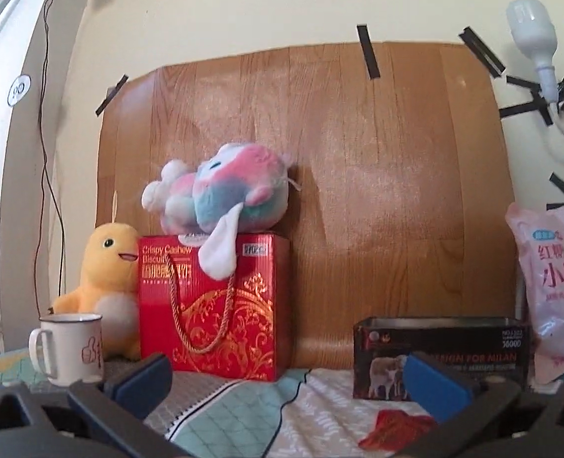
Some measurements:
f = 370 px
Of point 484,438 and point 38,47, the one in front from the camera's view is point 484,438.
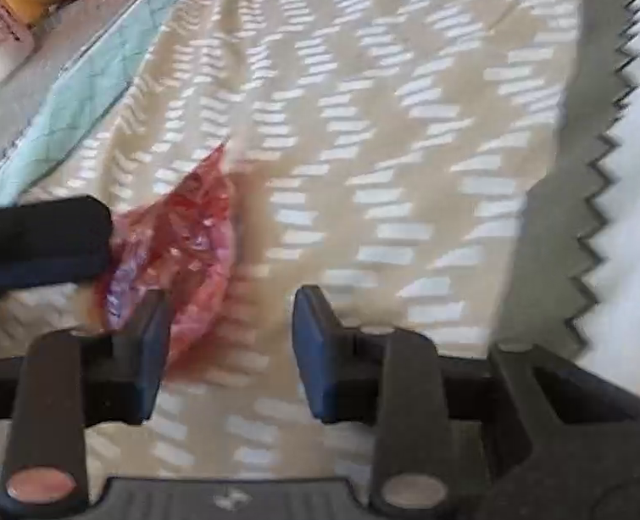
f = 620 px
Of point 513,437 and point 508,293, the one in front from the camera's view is point 513,437.
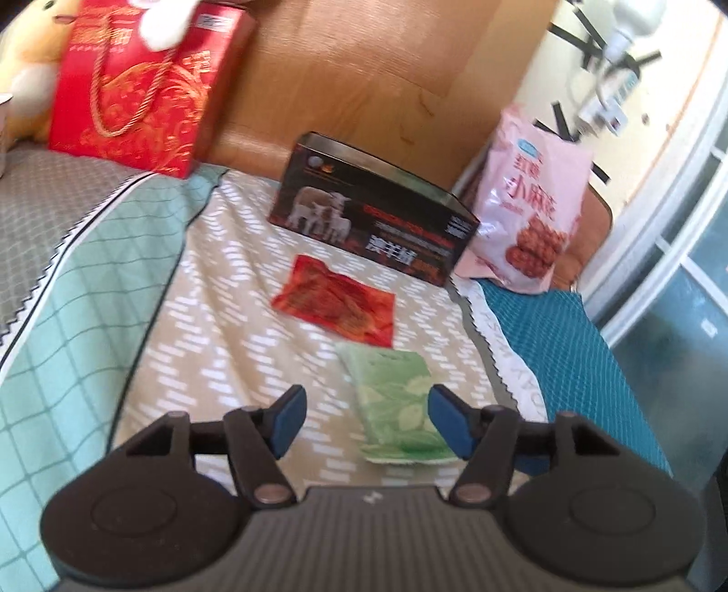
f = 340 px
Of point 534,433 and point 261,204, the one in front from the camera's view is point 534,433.
